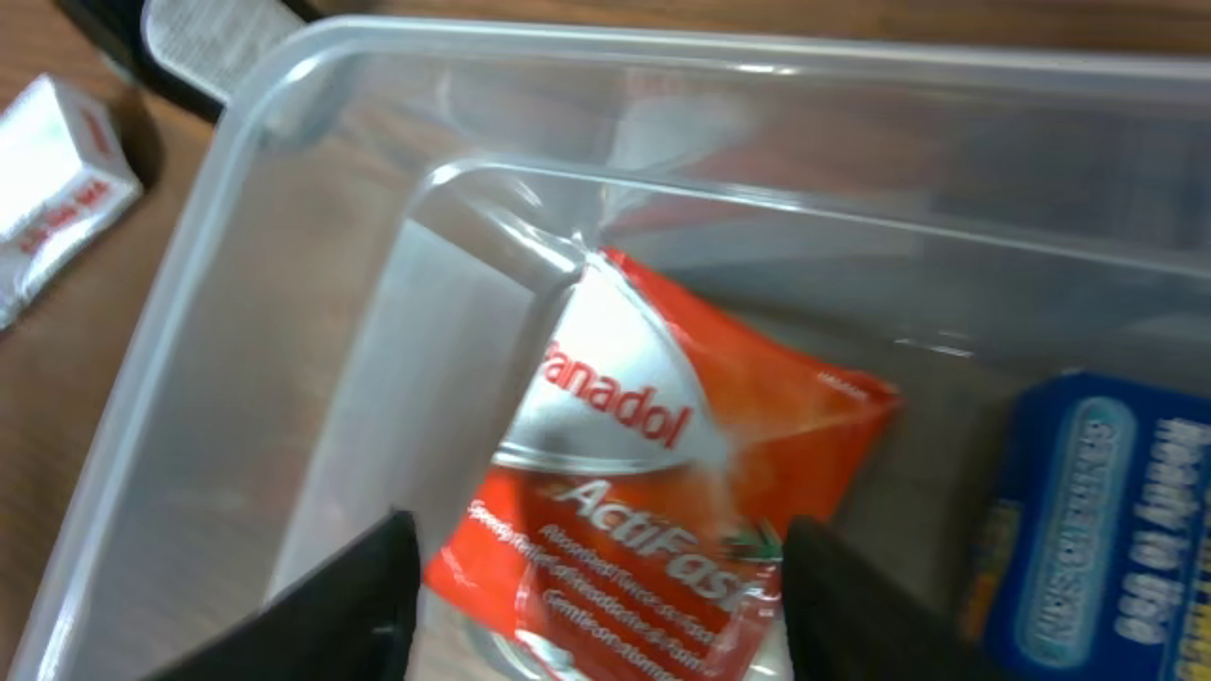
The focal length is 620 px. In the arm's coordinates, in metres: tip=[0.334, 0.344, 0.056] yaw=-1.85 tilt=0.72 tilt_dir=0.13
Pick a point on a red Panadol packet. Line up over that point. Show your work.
Red Panadol packet: at (691, 436)
Where the gripper would land: (629, 552)
Gap right in the image ≈ 0.011 m
Gap up in the image ≈ 0.021 m
Image right, in the arm's axes = (cos(yaw), sin(yaw)) = (cos(-1.85), sin(-1.85)) = (-0.276, -0.961)
Image up, in the arm's axes = (-sin(yaw), cos(yaw)) = (0.961, -0.276)
Move = gap right * image right + gap up * image up = 0.011 * (-0.276, -0.961) + 0.021 * (0.961, -0.276) = (0.017, -0.016) m
New position = tip + move = (0.334, 0.344) + (0.017, -0.016) = (0.351, 0.328) m
Distance to move = sqrt(0.017^2 + (-0.016)^2) = 0.023 m
Already lined up (within 0.02 m)? 0.023 >= 0.02, so no
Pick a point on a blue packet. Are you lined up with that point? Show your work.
Blue packet: at (1090, 587)
Where the gripper would land: (629, 552)
Gap right in the image ≈ 0.073 m
Gap up in the image ≈ -0.004 m
Image right, in the arm's axes = (cos(yaw), sin(yaw)) = (cos(-1.85), sin(-1.85)) = (-0.276, -0.961)
Image up, in the arm's axes = (-sin(yaw), cos(yaw)) = (0.961, -0.276)
Move = gap right * image right + gap up * image up = 0.073 * (-0.276, -0.961) + (-0.004) * (0.961, -0.276) = (-0.024, -0.069) m
New position = tip + move = (0.334, 0.344) + (-0.024, -0.069) = (0.310, 0.275) m
Distance to move = sqrt((-0.024)^2 + (-0.069)^2) = 0.073 m
Lined up (within 0.02 m)? 0.073 >= 0.02, so no
